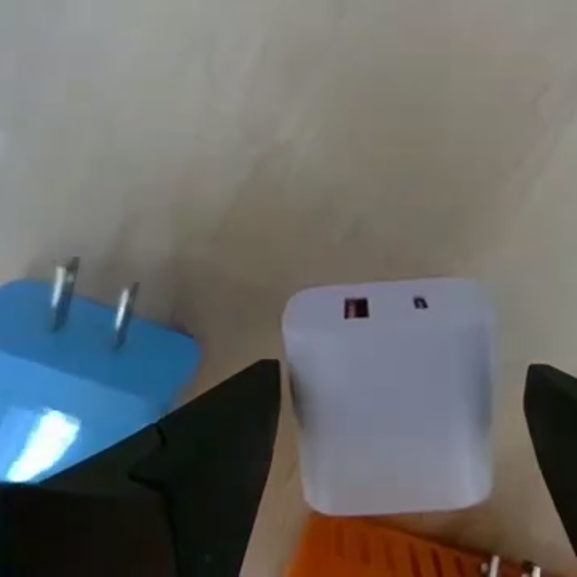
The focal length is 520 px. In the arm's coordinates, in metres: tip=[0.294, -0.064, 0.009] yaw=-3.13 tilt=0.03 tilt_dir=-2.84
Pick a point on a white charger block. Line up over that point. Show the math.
White charger block: pixel (388, 393)
Going straight down, the gripper lands at: (400, 384)
Error right in the picture ≈ -0.004 m
Error up in the picture ≈ 0.004 m
Picture right, in the arm's axes = (cos(yaw), sin(yaw)) = (cos(-3.13), sin(-3.13)) = (-1.000, -0.012)
Picture up, in the arm's axes = (-sin(yaw), cos(yaw)) = (0.012, -1.000)
Move = error right × picture right + error up × picture up = -0.004 × (-1.000, -0.012) + 0.004 × (0.012, -1.000) = (0.004, -0.004) m
Target = tip + move = (0.294, -0.064) + (0.004, -0.004) = (0.298, -0.068) m
Length of the move = √(0.004² + (-0.004)²) = 0.006 m
Lined up already (within 0.02 m)? 0.006 < 0.02, so yes
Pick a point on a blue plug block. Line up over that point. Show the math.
Blue plug block: pixel (52, 385)
Going straight down, the gripper lands at: (400, 384)
Error right in the picture ≈ -0.067 m
Error up in the picture ≈ 0.006 m
Picture right, in the arm's axes = (cos(yaw), sin(yaw)) = (cos(-3.13), sin(-3.13)) = (-1.000, -0.012)
Picture up, in the arm's axes = (-sin(yaw), cos(yaw)) = (0.012, -1.000)
Move = error right × picture right + error up × picture up = -0.067 × (-1.000, -0.012) + 0.006 × (0.012, -1.000) = (0.067, -0.005) m
Target = tip + move = (0.294, -0.064) + (0.067, -0.005) = (0.361, -0.069) m
Length of the move = √(0.067² + (-0.005)²) = 0.067 m
Lined up already (within 0.02 m)? 0.067 ≥ 0.02, so no
